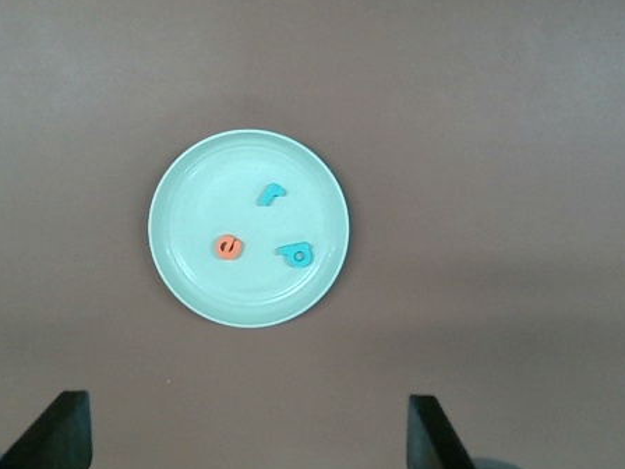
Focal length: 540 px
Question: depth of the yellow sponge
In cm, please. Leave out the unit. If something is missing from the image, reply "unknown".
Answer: unknown

